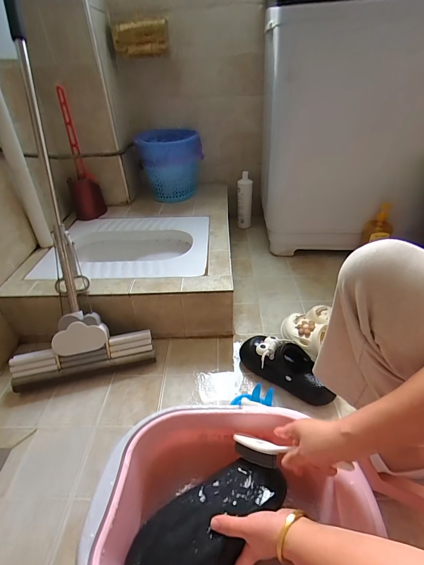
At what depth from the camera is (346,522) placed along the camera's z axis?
1.350 feet

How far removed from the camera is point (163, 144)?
126.4 centimetres

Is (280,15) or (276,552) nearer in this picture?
(276,552)

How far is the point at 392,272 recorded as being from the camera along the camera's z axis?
0.39 metres

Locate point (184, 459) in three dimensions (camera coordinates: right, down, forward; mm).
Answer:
(-53, 343, 578)

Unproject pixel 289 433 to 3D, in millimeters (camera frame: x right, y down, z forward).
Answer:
(119, 231, 456)

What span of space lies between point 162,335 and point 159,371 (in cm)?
13.6

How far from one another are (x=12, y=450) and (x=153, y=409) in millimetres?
329

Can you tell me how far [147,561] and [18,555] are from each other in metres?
0.32

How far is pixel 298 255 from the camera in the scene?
4.135 feet

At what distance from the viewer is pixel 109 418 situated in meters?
0.75

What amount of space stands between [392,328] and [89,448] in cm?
69.1

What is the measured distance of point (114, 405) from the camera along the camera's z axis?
30.85 inches

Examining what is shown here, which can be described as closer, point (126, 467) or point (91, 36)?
point (126, 467)

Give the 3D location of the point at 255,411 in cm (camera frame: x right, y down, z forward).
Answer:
(7.9, 23.2, 53.5)

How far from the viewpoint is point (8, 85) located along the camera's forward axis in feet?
3.31

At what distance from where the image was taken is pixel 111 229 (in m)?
1.20

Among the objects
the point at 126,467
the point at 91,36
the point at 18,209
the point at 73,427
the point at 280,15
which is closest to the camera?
the point at 126,467

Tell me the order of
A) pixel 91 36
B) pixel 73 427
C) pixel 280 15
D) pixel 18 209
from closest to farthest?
1. pixel 73 427
2. pixel 280 15
3. pixel 18 209
4. pixel 91 36

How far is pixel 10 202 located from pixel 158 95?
0.77m

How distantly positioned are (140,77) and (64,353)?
114.9 centimetres

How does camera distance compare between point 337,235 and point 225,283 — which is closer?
point 225,283

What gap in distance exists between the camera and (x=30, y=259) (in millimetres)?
1057
